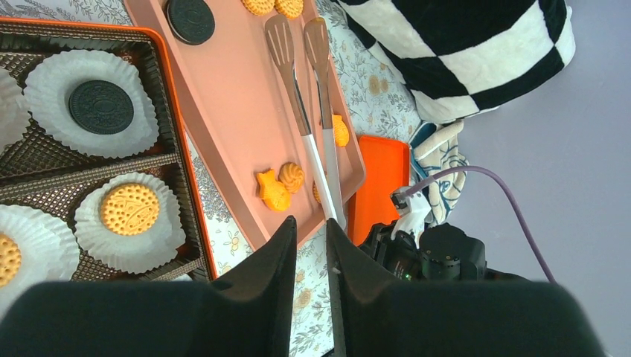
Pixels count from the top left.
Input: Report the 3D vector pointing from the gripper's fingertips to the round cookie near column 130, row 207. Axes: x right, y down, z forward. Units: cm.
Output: (-16.7, 0.5, 13.8)
